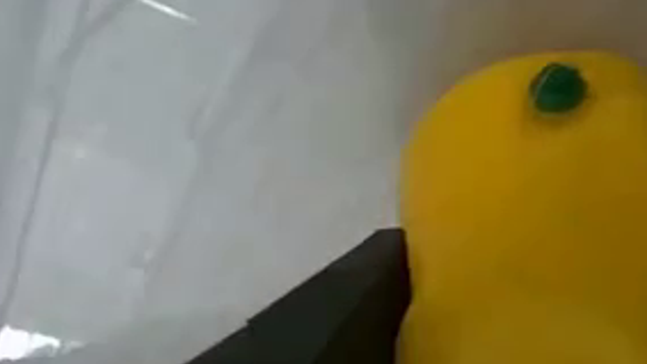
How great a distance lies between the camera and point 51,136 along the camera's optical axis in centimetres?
12.2

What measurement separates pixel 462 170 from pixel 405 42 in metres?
0.020

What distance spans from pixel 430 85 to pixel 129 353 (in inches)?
3.61

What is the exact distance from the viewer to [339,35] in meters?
0.100

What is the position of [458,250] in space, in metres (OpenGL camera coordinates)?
(0.016, -0.008, -0.086)

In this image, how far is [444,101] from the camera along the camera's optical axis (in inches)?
3.86

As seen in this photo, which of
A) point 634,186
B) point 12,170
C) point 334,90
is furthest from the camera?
point 12,170

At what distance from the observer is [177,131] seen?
11.7 centimetres

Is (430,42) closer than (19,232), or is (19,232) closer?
(430,42)

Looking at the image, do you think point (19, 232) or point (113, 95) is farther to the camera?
point (19, 232)

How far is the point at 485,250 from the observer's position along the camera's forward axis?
8.5 centimetres

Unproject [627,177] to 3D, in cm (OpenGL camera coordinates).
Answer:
(3.4, 0.0, -8.0)

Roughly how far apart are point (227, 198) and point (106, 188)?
1.9 centimetres

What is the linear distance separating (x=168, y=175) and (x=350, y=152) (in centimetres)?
3.0

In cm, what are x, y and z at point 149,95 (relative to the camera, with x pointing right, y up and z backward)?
(-2.4, 1.3, -11.3)

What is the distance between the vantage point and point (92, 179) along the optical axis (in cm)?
12.7

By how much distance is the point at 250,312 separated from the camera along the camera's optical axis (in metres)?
0.145

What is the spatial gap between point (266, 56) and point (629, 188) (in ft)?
0.171

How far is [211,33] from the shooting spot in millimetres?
103

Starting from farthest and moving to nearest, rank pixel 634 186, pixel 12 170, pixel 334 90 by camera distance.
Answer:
1. pixel 12 170
2. pixel 334 90
3. pixel 634 186

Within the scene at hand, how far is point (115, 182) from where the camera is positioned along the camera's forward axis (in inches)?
4.98

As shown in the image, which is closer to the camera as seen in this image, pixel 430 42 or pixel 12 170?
pixel 430 42

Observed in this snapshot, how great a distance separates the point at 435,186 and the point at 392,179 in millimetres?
24
